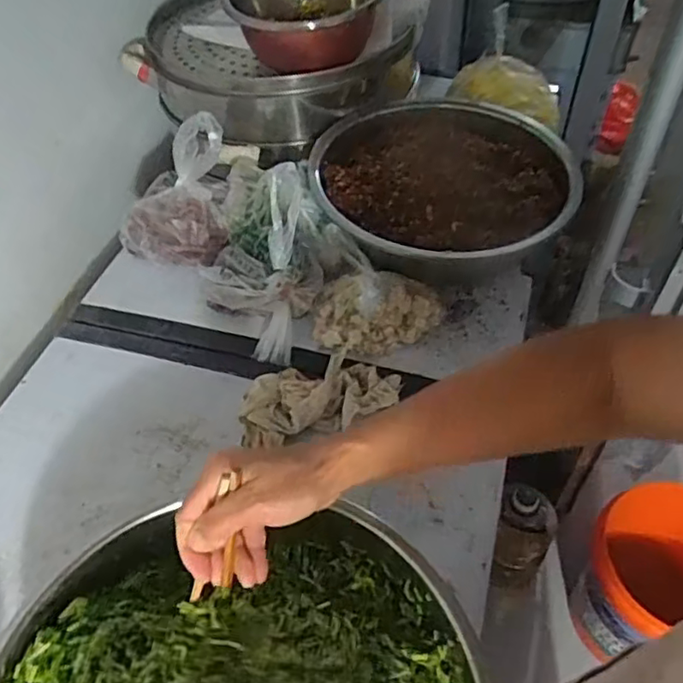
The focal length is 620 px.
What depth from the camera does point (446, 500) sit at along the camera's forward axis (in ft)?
2.317

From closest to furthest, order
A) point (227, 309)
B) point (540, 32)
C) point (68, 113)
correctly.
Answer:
point (227, 309) → point (68, 113) → point (540, 32)

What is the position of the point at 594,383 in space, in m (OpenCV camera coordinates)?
(0.167, 0.027, 0.409)

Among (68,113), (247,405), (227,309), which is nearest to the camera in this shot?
(247,405)

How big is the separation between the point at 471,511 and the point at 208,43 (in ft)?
2.932

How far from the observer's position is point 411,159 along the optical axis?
3.115 feet

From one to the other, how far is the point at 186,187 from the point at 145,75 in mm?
292

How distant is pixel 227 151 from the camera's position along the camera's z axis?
102.1 cm

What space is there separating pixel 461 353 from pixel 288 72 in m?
0.547

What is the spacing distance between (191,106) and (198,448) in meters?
0.620

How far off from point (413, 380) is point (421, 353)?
0.041 metres

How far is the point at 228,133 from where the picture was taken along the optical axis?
3.384 ft

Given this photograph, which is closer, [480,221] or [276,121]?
[480,221]

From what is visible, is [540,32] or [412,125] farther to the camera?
[540,32]

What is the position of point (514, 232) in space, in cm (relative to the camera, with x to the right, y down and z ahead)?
(25.2, -15.8, 89.6)

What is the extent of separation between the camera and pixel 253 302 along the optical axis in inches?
33.14

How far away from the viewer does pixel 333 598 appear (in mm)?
548

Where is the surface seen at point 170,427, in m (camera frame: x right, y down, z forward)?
(-0.216, 0.109, 0.781)

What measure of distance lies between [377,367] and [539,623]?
2.845 ft

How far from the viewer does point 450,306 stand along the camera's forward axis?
921 millimetres

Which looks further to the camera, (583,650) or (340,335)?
(583,650)

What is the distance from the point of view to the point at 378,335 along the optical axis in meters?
0.843

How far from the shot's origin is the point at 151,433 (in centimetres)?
77.7
